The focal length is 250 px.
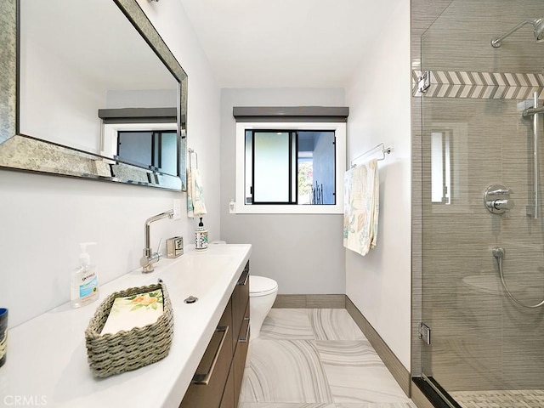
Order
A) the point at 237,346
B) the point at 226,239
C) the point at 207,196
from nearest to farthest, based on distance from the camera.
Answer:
the point at 237,346 < the point at 207,196 < the point at 226,239

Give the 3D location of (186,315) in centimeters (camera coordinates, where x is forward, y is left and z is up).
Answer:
(66, 23, -30)

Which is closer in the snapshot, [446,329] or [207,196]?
[446,329]

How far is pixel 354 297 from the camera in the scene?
7.75ft

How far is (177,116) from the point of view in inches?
58.2

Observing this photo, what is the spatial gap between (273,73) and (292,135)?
670 millimetres

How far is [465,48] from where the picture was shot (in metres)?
1.34

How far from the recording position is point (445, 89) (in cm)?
137

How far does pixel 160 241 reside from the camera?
1.29 m

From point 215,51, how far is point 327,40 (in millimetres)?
924

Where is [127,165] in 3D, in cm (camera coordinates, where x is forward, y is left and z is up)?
(103, 61, 16)

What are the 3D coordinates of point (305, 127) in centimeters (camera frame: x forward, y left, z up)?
(267, -36, 84)

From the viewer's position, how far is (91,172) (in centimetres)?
83

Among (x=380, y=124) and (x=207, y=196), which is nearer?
(x=380, y=124)

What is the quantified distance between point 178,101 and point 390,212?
1545 mm

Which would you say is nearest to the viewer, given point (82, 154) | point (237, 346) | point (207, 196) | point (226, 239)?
point (82, 154)

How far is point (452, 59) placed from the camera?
53.3 inches

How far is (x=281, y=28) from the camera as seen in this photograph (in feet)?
5.88

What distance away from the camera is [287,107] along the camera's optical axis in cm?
258

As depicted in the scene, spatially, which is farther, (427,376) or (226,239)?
(226,239)

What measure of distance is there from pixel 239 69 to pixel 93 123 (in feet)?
5.91

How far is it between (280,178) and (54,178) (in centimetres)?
224

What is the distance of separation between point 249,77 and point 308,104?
68cm
